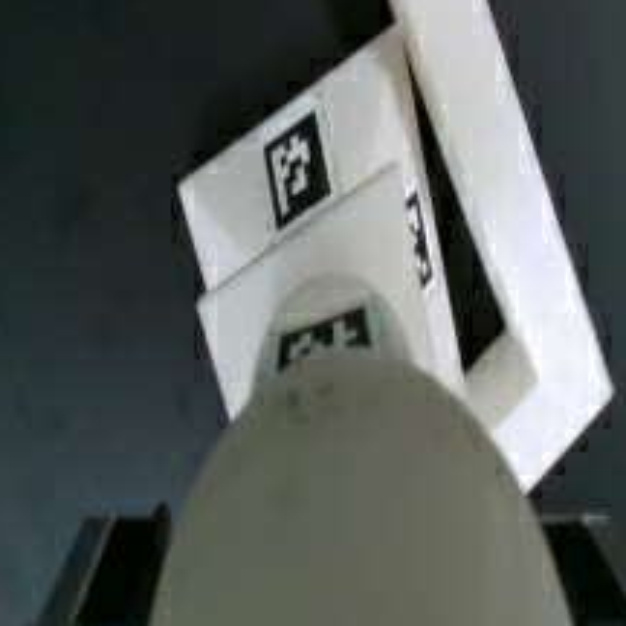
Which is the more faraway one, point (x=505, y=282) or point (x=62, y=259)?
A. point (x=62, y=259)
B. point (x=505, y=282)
A
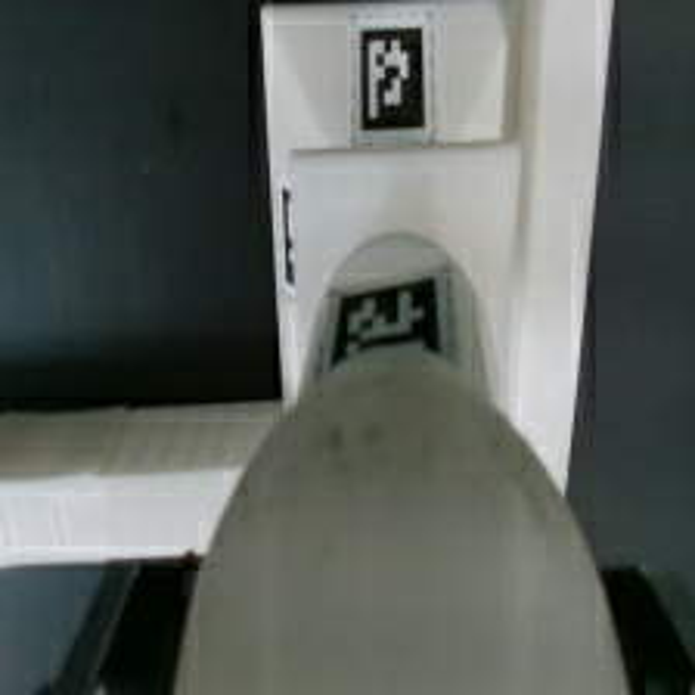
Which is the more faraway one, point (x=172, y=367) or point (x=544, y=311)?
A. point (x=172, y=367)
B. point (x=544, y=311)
A
